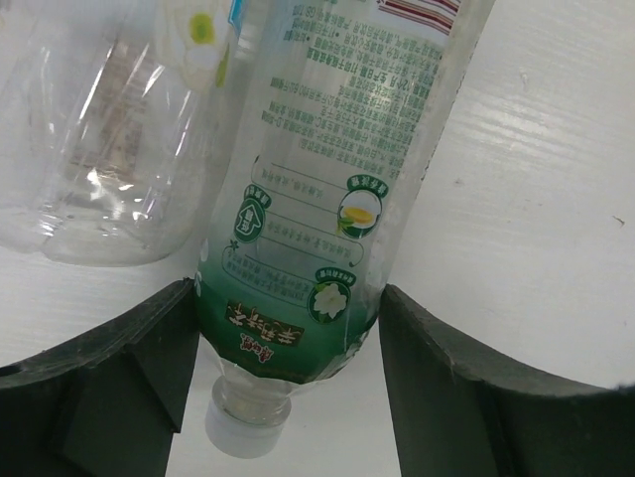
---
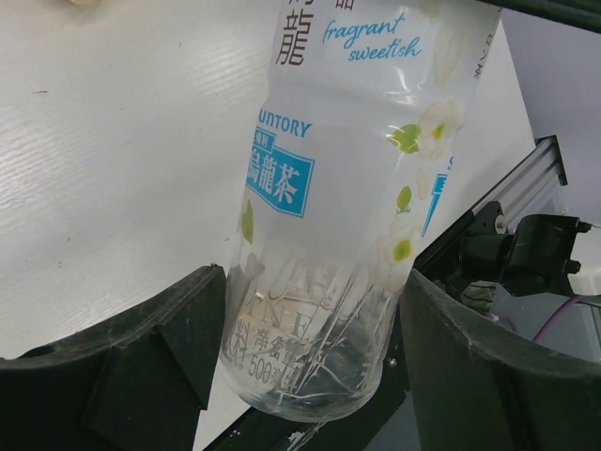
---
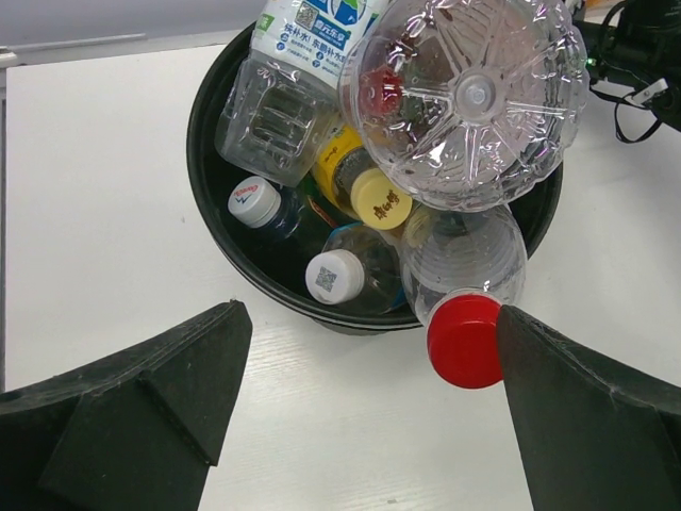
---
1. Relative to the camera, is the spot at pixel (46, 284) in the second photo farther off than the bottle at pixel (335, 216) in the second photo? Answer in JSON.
{"estimate": true}
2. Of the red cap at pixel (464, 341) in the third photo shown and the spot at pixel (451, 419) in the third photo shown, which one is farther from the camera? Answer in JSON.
{"estimate": "spot at pixel (451, 419) in the third photo shown"}
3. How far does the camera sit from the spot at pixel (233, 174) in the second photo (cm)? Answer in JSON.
{"estimate_cm": 36.5}
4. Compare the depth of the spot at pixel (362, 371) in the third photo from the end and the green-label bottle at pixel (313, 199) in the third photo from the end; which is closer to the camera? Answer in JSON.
{"estimate": "green-label bottle at pixel (313, 199) in the third photo from the end"}
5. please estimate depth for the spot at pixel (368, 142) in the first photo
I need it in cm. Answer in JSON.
{"estimate_cm": 11.1}
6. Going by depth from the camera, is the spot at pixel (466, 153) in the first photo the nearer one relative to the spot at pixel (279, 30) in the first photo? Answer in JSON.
{"estimate": false}
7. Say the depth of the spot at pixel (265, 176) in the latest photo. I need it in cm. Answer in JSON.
{"estimate_cm": 29.9}
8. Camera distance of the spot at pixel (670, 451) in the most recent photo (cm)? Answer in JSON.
{"estimate_cm": 5.2}
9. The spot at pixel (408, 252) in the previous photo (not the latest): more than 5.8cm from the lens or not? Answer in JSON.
{"estimate": true}
